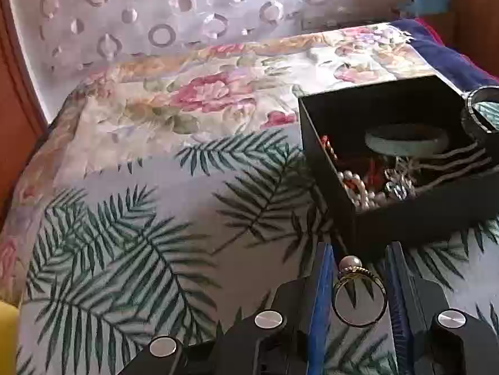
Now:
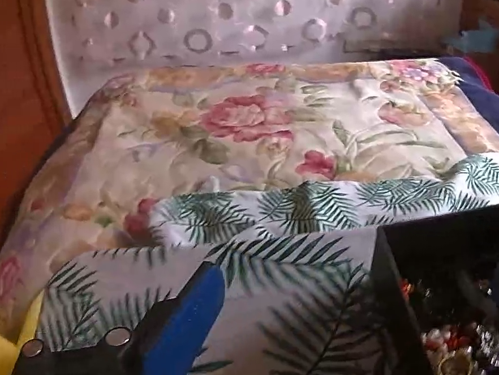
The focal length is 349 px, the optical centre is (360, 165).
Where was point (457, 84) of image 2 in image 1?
[408, 42]
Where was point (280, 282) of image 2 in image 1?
[232, 164]
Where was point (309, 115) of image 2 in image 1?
[270, 82]
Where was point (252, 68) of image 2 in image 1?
[215, 49]
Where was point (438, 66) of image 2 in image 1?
[390, 29]
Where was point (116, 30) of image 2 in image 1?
[83, 36]
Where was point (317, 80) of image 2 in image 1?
[276, 53]
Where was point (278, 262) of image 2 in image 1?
[230, 152]
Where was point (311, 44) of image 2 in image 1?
[270, 25]
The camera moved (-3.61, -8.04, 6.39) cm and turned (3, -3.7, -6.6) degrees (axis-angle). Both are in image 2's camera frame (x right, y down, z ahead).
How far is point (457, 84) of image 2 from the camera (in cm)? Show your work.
In image 1: (408, 42)
Lens distortion: too large to triangulate
Estimated depth ≈ 122.2 cm
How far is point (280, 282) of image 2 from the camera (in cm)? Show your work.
In image 1: (232, 164)
Lens distortion: too large to triangulate
Estimated depth ≈ 23.3 cm
